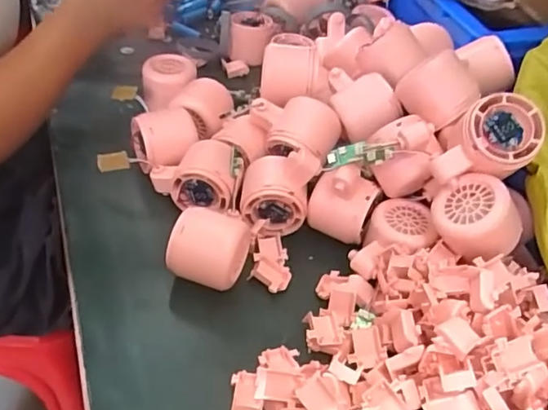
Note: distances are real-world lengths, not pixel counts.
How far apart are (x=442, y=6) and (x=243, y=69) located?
0.241m

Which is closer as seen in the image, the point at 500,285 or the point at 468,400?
the point at 468,400

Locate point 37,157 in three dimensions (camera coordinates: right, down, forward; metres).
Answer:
(-0.285, -0.056, 0.659)

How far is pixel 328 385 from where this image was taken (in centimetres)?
36.3

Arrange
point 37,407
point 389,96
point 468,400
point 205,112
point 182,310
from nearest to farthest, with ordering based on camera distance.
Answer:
point 468,400 < point 182,310 < point 389,96 < point 205,112 < point 37,407

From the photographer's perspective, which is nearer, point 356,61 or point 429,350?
point 429,350

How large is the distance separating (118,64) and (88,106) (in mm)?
96

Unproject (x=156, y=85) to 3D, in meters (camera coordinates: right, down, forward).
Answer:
(-0.125, -0.126, 0.587)

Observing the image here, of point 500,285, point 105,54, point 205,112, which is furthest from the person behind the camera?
point 105,54

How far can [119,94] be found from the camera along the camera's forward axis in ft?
1.913

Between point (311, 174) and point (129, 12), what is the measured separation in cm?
27.4

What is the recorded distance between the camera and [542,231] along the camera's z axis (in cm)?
41.1

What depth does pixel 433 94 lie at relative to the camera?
1.543 feet

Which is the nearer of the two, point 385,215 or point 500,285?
point 500,285

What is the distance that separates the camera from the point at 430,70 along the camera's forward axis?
0.471 m

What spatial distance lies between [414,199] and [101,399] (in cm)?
29.7

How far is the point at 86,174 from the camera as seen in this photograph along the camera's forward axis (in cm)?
54.4

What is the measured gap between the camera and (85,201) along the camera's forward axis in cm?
52.7

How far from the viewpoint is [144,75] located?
1.936 ft

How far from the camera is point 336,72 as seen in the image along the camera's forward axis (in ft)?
1.769

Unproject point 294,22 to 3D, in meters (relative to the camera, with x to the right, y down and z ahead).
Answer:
(0.026, -0.238, 0.736)

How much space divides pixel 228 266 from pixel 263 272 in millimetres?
42

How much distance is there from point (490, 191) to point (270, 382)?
21.2 cm
